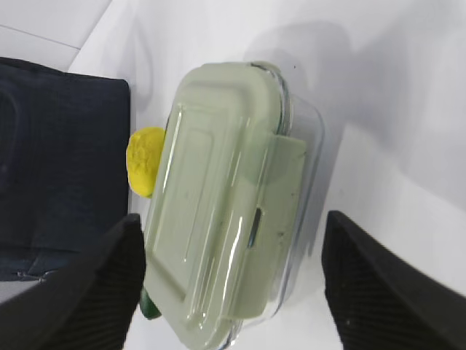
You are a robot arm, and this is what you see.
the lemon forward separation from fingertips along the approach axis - 182 millimeters
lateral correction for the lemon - Left
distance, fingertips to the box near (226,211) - 41 millimeters
